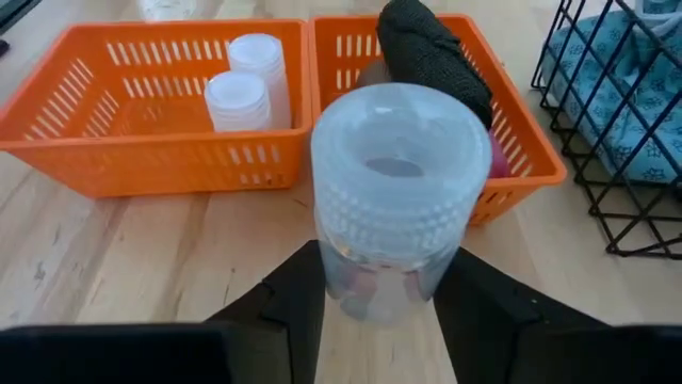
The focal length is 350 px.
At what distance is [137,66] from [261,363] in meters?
0.255

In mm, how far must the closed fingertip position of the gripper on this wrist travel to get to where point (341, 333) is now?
74

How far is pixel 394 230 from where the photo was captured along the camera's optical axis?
6.1 centimetres

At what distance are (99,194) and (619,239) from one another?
29.2 centimetres

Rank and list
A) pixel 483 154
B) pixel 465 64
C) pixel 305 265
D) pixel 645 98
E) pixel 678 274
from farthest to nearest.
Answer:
pixel 645 98
pixel 678 274
pixel 465 64
pixel 305 265
pixel 483 154

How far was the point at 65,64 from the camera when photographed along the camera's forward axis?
0.202 meters

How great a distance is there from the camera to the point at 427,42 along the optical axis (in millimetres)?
172

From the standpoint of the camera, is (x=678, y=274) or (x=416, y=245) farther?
(x=678, y=274)

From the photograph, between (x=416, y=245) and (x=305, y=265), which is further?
(x=305, y=265)

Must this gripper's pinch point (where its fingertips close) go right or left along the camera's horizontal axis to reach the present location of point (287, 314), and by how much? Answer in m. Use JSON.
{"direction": "left", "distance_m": 0.020}

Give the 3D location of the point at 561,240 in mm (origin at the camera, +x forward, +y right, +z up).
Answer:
(198, 127, -27)

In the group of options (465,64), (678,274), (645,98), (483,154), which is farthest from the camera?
(645,98)

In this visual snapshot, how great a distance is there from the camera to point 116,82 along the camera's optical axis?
0.783 feet

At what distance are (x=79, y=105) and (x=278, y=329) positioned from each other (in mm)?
227

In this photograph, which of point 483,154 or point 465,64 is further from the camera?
point 465,64

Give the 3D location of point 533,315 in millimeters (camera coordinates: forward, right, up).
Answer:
(60, 34, -21)

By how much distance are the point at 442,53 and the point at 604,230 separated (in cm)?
14.6

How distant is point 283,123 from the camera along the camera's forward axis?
215 millimetres

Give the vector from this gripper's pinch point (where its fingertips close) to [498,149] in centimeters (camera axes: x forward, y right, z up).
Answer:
(6.6, 6.9, 4.1)

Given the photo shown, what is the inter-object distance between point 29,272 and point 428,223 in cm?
21.7

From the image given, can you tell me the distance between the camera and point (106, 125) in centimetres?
23.0

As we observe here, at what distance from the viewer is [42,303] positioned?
0.551 ft

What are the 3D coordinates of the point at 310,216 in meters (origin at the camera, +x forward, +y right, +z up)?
(0.204, -0.019, -0.013)

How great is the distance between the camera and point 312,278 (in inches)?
3.10

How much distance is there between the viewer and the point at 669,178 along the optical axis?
0.598 feet

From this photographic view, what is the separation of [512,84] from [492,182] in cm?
7.3

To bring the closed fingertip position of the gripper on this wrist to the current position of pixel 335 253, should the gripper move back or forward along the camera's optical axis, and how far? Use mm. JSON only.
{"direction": "back", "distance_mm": 34}
